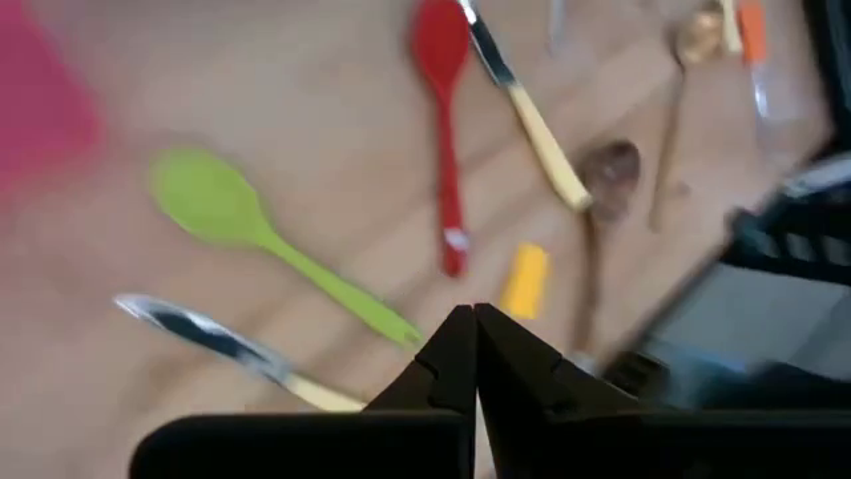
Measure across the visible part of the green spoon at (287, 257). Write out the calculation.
True size ≈ 19.3 cm
Endpoints: (159, 160), (404, 345)
Size in pixels = √((404 − 159)² + (345 − 160)²) = 307 px
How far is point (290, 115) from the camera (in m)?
0.27
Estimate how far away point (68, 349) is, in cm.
23.3
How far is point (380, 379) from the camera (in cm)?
30.8
